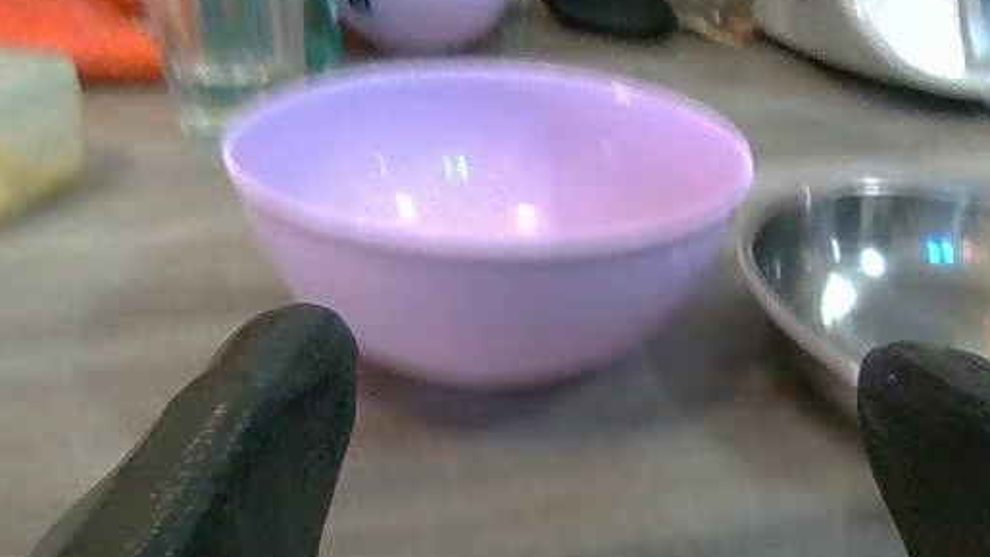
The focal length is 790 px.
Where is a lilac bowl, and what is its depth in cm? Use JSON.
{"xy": [487, 206], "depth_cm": 26.6}
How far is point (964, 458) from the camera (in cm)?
7.9
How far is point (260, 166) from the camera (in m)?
0.216
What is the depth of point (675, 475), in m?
0.192
